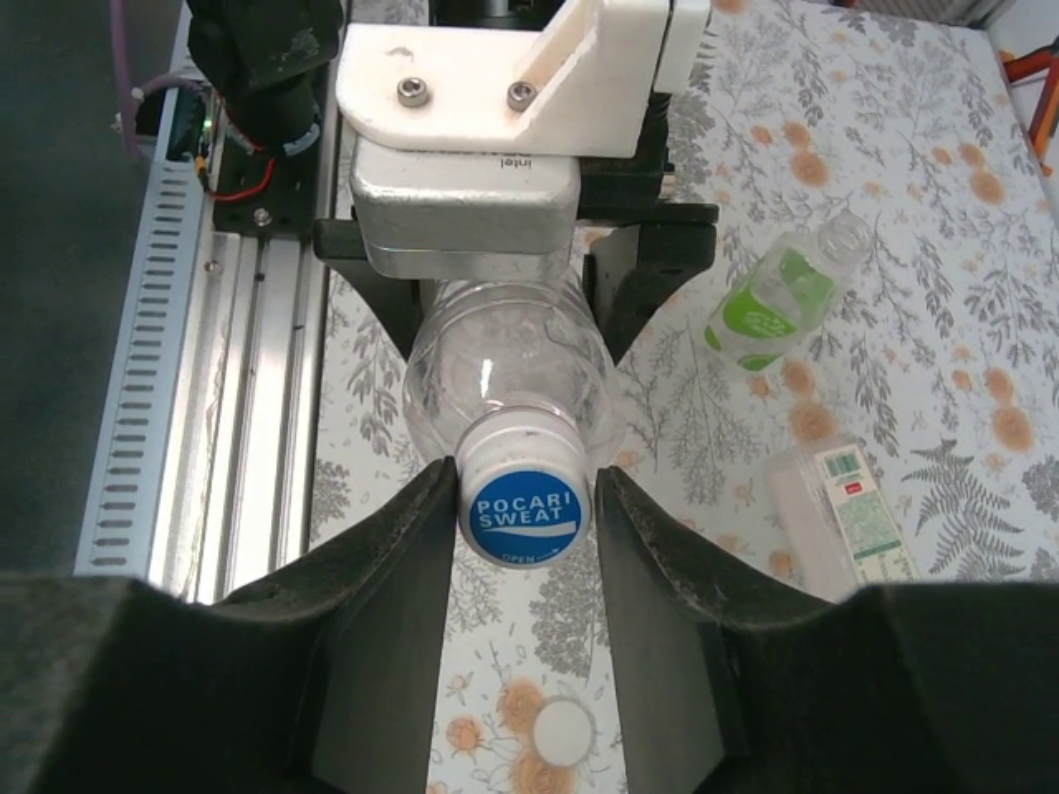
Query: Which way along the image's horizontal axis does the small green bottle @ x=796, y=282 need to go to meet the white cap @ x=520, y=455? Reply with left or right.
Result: left
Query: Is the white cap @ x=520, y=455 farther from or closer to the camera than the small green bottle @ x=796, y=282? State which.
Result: closer
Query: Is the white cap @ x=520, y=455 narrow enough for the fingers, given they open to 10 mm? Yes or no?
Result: no
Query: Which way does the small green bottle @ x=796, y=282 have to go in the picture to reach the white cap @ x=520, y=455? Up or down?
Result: down
